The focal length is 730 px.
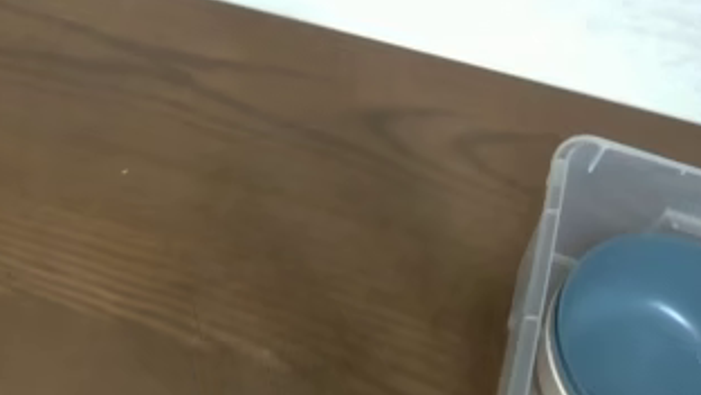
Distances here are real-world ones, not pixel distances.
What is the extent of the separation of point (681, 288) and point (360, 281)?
236 mm

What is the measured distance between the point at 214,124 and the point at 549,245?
0.326 meters

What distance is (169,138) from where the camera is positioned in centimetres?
63.8

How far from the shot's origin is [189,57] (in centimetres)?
69.2

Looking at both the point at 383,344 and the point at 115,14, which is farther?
the point at 115,14

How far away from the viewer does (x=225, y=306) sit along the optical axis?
55.5cm

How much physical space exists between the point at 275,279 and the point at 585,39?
14.06 inches

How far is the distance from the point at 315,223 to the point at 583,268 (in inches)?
8.80

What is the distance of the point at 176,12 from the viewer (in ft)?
2.372

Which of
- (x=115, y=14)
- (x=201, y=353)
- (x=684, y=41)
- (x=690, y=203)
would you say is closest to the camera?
(x=690, y=203)

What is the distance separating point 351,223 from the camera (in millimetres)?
612

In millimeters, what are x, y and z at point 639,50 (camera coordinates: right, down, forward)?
(260, -132, 670)

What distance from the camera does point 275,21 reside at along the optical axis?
732mm

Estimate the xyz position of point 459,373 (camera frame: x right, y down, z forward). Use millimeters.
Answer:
(82, 134, 548)

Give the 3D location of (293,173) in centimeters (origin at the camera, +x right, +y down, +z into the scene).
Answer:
(-5.0, -2.0, 63.2)

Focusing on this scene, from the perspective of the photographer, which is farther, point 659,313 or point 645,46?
point 645,46

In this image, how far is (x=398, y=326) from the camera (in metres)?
0.565

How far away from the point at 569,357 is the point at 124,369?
1.043 ft

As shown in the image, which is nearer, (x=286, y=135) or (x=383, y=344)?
(x=383, y=344)

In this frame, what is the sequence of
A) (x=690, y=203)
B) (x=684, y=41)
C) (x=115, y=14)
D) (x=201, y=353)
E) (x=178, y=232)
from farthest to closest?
1. (x=115, y=14)
2. (x=684, y=41)
3. (x=178, y=232)
4. (x=201, y=353)
5. (x=690, y=203)

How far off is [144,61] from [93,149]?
0.108m

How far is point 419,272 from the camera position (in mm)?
593

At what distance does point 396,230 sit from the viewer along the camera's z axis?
615 mm
